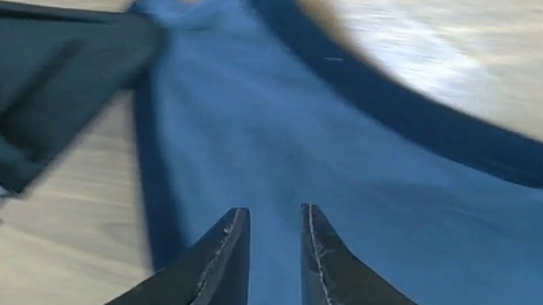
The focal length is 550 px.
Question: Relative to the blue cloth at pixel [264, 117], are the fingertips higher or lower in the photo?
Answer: Lower.

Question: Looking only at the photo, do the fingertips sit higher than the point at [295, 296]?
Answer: Yes.

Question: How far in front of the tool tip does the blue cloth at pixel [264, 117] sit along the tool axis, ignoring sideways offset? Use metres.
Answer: Approximately 0.059 metres.

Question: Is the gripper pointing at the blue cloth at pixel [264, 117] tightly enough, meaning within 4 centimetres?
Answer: Yes

